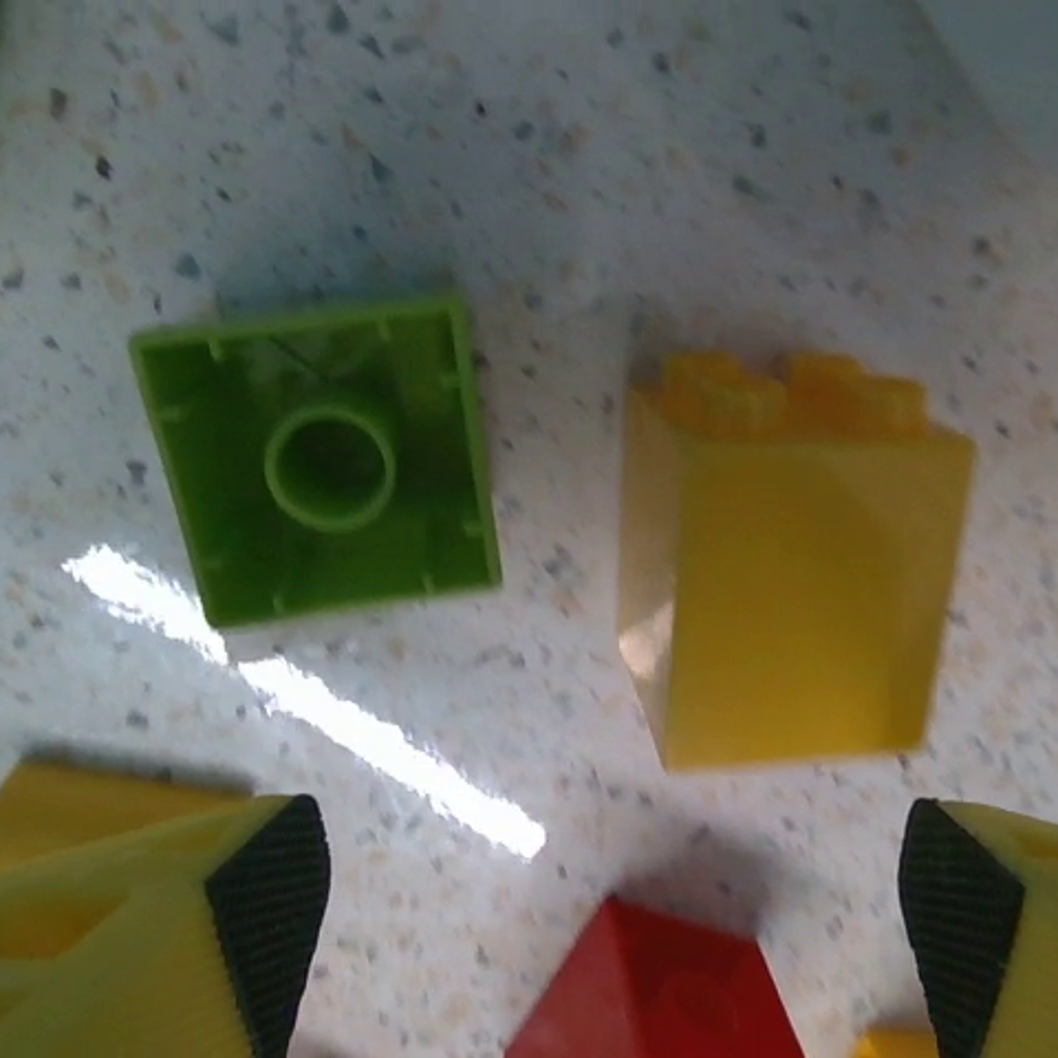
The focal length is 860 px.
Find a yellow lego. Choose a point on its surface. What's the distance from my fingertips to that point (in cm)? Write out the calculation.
Where the fingertips would meet: pixel (613, 843), depth ≈ 9.3 cm
Yellow lego: pixel (794, 505), depth ≈ 8.9 cm
Forward = object depth - fingertip depth = 8.9 - 9.3 = -0.4 cm
Right of the fingertips ≈ 1.9 cm
Down from the fingertips ≈ -3.7 cm
Distance = √(forward² + right² + down²) = √((-0.4)² + 1.9² + (-3.7)²) = 4.2 cm
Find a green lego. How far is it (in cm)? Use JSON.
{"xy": [320, 439], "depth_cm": 9.6}
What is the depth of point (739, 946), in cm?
14.6
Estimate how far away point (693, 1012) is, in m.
0.13
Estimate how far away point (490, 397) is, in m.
0.11
